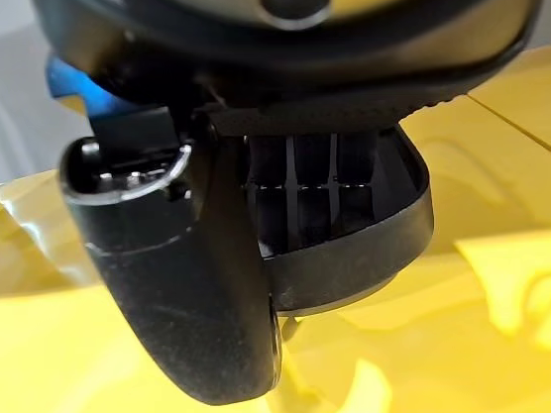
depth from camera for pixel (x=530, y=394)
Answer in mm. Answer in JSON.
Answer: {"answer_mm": 92}
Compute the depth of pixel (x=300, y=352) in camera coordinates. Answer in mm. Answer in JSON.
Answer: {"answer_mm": 123}
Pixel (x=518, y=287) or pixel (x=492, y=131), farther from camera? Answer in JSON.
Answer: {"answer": "pixel (x=492, y=131)"}
